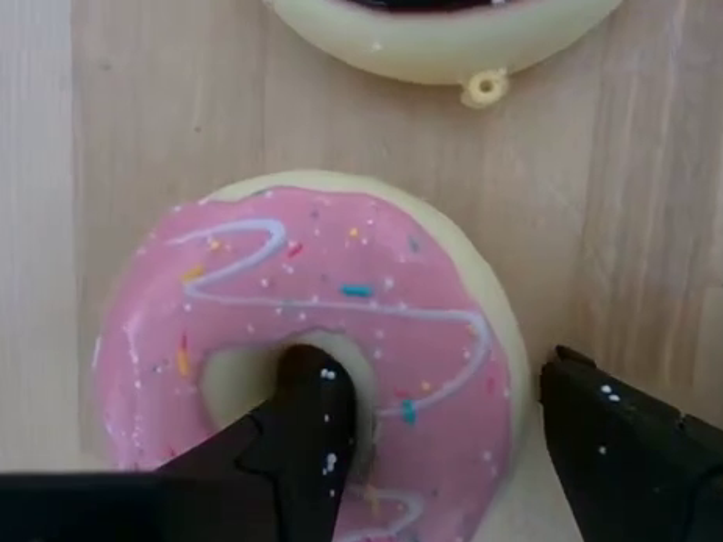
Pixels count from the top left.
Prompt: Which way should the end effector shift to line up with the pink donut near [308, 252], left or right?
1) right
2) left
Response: 2

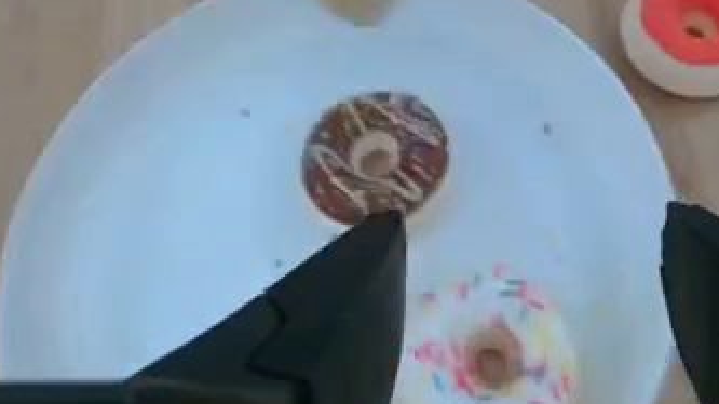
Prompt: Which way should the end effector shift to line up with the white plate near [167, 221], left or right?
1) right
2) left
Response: 2

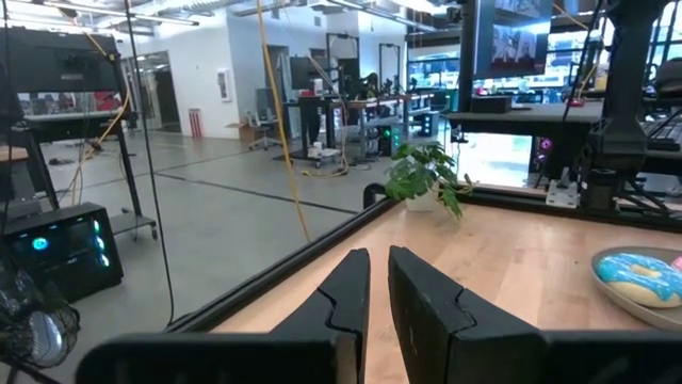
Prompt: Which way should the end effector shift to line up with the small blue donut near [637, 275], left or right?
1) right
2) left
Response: 1

